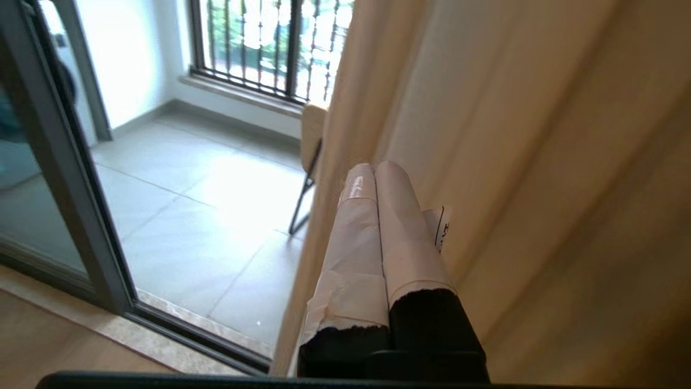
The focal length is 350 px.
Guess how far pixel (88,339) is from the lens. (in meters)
1.28 metres
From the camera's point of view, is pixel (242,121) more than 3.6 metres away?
No
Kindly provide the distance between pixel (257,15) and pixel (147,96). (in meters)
0.98 metres
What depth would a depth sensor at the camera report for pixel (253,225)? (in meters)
1.90 metres
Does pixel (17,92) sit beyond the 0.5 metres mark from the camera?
Yes
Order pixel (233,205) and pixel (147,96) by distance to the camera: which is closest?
Pixel (233,205)
